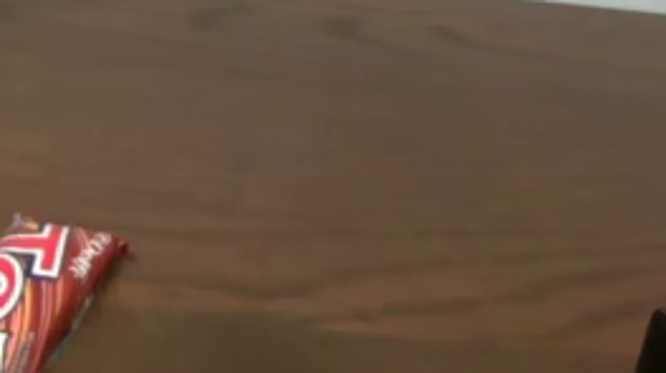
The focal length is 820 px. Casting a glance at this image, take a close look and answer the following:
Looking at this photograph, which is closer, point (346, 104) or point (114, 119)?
point (114, 119)

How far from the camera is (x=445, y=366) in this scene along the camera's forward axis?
12.98 inches

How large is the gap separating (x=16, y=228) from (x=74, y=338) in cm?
4.9

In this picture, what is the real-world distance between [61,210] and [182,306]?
0.077m

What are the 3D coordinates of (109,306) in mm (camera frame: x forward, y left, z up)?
(318, 88, -47)

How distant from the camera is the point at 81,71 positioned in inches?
17.65

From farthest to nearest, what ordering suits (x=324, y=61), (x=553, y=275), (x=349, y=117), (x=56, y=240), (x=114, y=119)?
(x=324, y=61)
(x=349, y=117)
(x=114, y=119)
(x=553, y=275)
(x=56, y=240)

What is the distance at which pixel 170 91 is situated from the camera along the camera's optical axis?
45.1cm

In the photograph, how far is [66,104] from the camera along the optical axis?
42.1cm

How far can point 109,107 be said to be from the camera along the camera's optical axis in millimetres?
426

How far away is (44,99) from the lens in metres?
0.421

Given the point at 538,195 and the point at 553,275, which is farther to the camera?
the point at 538,195

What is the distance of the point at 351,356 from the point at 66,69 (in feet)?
0.783

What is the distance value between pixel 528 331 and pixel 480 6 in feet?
1.078

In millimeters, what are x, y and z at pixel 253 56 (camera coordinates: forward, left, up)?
(500, 50, 80)

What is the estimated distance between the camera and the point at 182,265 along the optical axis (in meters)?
0.344

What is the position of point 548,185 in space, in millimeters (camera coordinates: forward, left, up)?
(446, -109, 2)

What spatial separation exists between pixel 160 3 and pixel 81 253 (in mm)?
271

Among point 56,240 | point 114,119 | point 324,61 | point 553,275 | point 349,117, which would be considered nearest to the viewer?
point 56,240

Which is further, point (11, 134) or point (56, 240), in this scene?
point (11, 134)

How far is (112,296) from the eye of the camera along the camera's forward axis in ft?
1.060

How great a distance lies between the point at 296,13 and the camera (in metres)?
0.555

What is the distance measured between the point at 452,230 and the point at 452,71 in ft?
0.531
